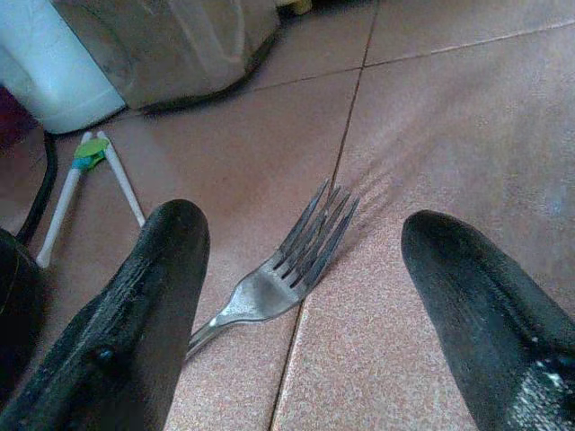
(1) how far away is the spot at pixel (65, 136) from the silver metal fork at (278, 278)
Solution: Roughly 28.3 cm.
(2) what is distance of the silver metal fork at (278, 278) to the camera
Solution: The silver metal fork at (278, 278) sits about 13.9 cm away.
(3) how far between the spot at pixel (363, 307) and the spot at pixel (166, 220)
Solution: Roughly 6.9 cm.
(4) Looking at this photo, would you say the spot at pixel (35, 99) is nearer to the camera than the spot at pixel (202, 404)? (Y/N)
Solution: N
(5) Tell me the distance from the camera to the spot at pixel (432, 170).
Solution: Maybe 14.7 cm.
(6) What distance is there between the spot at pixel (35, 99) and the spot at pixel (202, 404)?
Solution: About 29.9 cm, straight-line.
